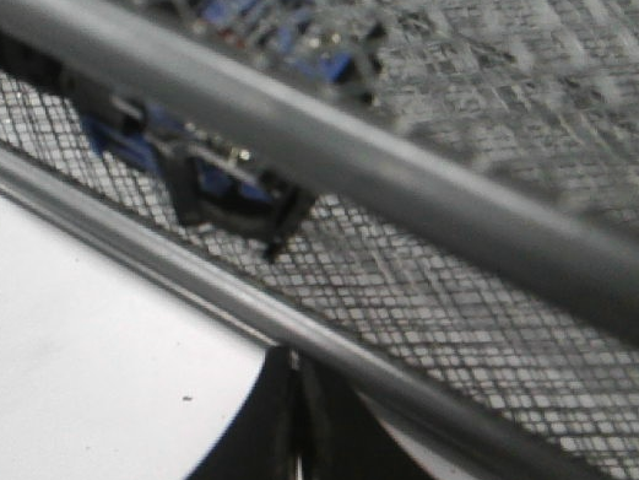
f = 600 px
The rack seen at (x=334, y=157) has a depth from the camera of 0.091 m.
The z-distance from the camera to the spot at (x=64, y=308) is 0.209 m.
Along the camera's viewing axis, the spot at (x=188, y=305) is 0.205 m out.
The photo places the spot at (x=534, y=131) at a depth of 0.213 m.
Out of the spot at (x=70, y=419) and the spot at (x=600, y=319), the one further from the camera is the spot at (x=70, y=419).
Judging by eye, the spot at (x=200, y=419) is 0.196 m from the camera.
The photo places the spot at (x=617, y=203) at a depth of 0.205 m.
